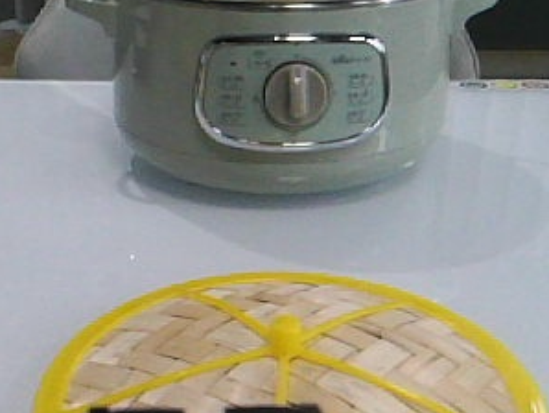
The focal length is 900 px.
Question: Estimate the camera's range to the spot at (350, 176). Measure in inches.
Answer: The spot at (350, 176) sits about 23.8 in away.

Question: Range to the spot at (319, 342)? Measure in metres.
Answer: 0.398 m, roughly.

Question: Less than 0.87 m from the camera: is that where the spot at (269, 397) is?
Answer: Yes.

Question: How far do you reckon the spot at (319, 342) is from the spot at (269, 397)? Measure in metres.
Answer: Somewhere around 0.043 m.

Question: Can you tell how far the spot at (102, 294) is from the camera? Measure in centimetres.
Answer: Around 50.6 cm.

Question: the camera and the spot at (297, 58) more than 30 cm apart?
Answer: Yes.

